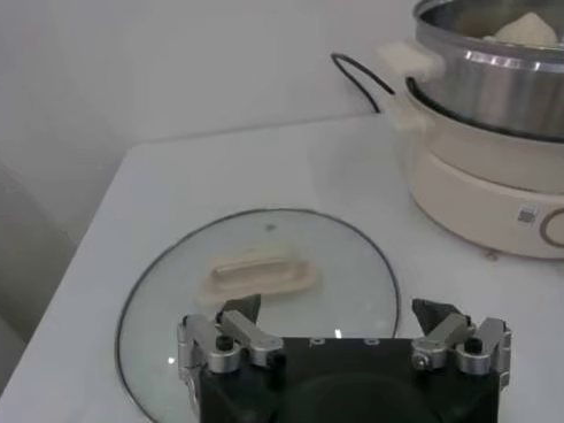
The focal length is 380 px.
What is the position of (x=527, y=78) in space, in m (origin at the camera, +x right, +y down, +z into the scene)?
(0.195, -0.106, 0.285)

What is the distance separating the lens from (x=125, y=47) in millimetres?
596

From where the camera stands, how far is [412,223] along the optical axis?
0.46 meters

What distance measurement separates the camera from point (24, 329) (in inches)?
35.80

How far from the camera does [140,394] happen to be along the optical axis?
1.051 ft

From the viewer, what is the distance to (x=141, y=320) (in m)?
0.38

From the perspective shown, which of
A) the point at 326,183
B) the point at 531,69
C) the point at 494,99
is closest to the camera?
the point at 531,69

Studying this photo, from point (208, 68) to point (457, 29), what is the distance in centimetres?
37.5

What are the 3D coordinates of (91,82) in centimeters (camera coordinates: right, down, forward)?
(-29.6, -20.1, 62.0)

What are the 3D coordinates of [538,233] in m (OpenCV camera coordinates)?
(0.255, 0.022, 0.354)

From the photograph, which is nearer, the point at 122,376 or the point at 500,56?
the point at 500,56

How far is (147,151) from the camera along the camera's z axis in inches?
26.35

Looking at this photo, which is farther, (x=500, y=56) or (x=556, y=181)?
(x=556, y=181)

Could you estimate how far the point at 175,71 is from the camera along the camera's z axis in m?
0.62

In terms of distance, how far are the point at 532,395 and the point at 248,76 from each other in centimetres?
57.3

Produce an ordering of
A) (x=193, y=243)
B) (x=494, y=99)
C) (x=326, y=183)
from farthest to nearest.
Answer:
(x=326, y=183), (x=193, y=243), (x=494, y=99)

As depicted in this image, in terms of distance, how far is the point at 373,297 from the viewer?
0.37m

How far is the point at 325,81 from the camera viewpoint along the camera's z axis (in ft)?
2.14

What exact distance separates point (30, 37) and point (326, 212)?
1.620 ft

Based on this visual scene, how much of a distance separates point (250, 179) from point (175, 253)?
167 mm

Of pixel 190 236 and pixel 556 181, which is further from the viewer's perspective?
pixel 190 236

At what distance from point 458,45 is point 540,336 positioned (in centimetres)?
26.8

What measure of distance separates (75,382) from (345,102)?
0.56m
